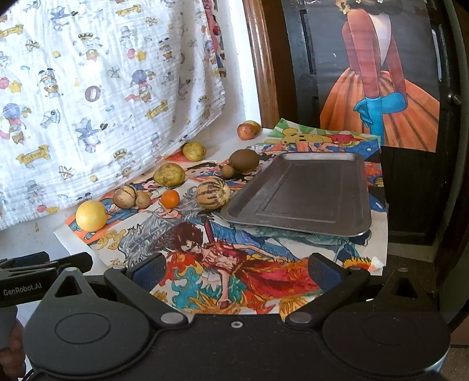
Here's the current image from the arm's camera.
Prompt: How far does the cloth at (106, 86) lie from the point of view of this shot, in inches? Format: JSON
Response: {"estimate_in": 13.8}

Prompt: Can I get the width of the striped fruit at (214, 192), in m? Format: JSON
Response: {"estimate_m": 0.052}

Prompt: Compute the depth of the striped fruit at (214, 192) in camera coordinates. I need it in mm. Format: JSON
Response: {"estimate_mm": 320}

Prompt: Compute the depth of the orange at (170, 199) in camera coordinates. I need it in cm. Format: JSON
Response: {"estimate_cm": 35.8}

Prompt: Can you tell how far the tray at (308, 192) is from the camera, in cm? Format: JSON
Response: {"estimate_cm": 35.0}

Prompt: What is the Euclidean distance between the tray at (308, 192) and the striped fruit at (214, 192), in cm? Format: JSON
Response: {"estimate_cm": 15.5}

